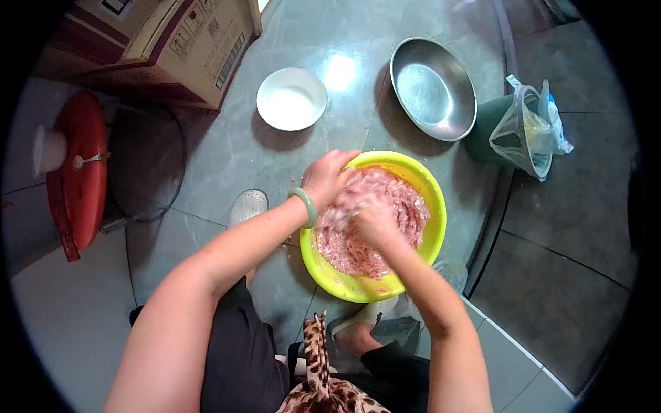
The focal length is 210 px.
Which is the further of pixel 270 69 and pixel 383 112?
pixel 383 112

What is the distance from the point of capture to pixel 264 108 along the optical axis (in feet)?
1.344

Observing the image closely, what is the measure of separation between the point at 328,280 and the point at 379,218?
0.176 m

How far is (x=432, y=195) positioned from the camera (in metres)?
0.456

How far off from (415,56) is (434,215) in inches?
17.81

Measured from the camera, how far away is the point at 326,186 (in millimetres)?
357

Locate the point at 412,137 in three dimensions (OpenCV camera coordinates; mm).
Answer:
(259, -192, 540)

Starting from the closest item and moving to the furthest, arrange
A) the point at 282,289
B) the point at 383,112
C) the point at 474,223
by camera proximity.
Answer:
1. the point at 383,112
2. the point at 282,289
3. the point at 474,223

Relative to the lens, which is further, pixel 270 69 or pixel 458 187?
pixel 458 187

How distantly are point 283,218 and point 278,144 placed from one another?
0.255m

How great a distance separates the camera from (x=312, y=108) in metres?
0.462

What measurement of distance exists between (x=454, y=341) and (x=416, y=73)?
66.3 cm

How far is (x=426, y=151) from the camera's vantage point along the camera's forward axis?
1.811 feet

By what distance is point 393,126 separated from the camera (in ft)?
1.740

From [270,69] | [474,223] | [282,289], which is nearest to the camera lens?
[270,69]

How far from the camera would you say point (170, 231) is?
481mm

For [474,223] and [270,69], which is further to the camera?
[474,223]

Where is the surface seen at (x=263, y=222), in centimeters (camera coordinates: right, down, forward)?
(-7.9, 2.3, 28.0)

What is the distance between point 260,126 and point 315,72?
202 mm

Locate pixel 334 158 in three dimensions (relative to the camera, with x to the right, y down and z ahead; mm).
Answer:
(23, -83, 369)

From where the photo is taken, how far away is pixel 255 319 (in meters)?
0.278

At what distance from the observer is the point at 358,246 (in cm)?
50.1

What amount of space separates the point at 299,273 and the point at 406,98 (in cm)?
58.3
